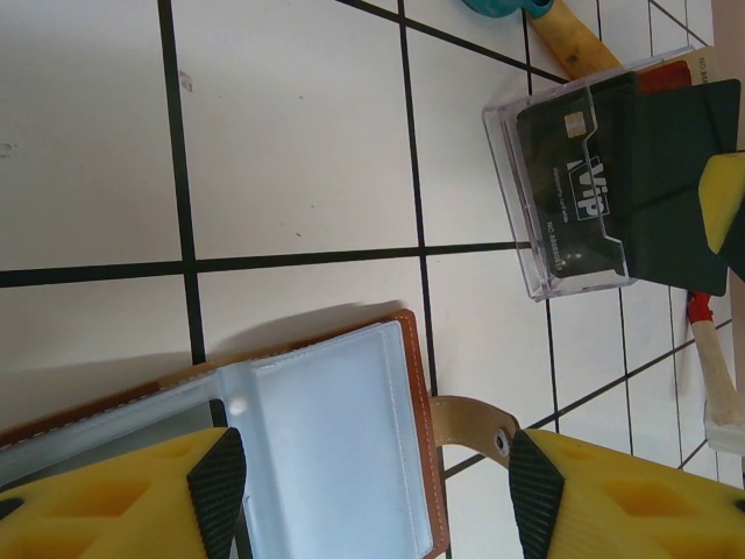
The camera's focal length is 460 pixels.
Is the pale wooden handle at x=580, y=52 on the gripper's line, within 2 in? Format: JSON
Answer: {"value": false}
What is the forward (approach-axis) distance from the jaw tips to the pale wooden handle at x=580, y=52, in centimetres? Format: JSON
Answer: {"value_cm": 23.0}
